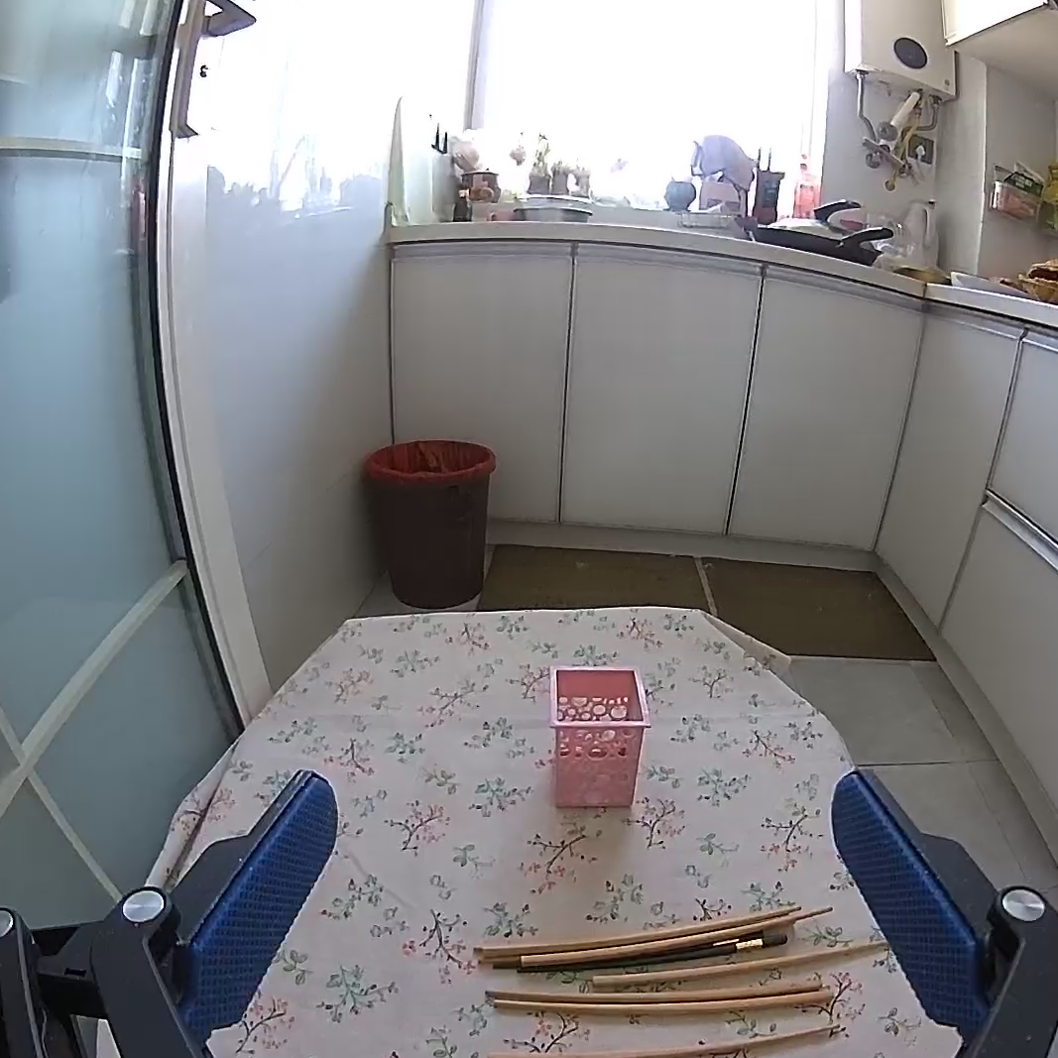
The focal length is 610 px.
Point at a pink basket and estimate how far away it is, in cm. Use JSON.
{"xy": [596, 764], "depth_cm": 48.8}
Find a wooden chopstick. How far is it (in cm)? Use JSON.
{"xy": [822, 1032], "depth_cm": 33.2}
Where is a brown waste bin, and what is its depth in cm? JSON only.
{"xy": [425, 486], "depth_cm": 110.4}
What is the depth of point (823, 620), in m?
1.317
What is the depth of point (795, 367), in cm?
123.3
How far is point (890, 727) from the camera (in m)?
1.013
